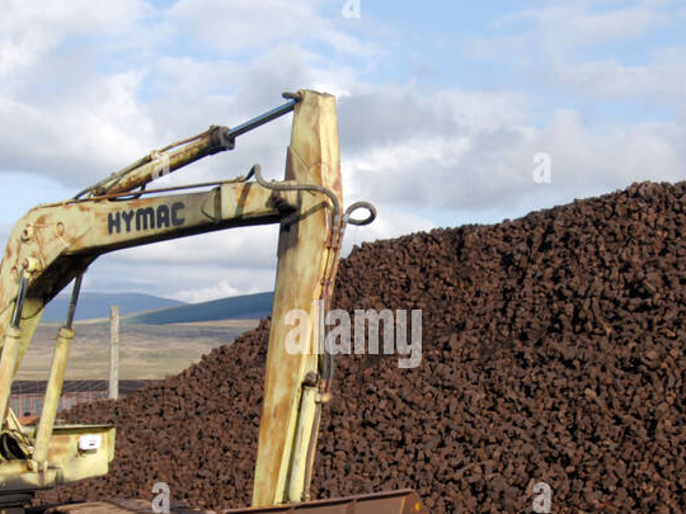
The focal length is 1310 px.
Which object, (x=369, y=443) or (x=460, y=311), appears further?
(x=460, y=311)

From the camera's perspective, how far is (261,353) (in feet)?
69.1

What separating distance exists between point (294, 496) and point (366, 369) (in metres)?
8.69

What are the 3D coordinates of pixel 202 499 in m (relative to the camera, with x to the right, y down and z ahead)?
(-1.72, 2.97, 15.85)

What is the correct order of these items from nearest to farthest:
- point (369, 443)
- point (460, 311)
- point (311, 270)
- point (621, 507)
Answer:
point (311, 270), point (621, 507), point (369, 443), point (460, 311)

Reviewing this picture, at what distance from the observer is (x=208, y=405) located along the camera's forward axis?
19686 mm

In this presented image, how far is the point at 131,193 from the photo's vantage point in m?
11.3

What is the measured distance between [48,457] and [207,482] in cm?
462

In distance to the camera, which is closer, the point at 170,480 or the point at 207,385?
the point at 170,480

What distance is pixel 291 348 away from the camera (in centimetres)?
959

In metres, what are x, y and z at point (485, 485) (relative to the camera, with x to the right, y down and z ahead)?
(1.47, 2.34, 13.25)

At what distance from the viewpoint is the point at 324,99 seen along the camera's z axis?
994 cm

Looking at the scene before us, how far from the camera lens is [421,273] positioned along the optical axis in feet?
66.9

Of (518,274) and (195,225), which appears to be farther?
(518,274)

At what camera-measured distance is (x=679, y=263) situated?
17.1m

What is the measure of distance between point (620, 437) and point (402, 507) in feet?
13.7

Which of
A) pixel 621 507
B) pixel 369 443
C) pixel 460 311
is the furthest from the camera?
pixel 460 311

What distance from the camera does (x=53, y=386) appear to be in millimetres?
11830

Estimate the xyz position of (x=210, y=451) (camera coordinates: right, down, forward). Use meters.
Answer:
(-1.79, 2.61, 17.45)

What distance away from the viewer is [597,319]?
16656 mm

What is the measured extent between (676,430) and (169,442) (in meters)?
7.97

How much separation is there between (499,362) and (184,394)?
6139mm

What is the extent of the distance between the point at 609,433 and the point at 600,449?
0.36 m
